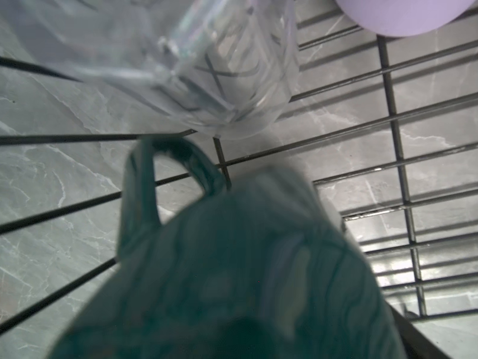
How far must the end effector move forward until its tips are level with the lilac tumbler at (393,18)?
6.0 cm more.
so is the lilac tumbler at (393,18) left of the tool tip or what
no
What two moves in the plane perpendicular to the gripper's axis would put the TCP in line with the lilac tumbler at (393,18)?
Shift 6.3 cm to the right and 11.1 cm up.
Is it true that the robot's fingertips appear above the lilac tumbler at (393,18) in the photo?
No.
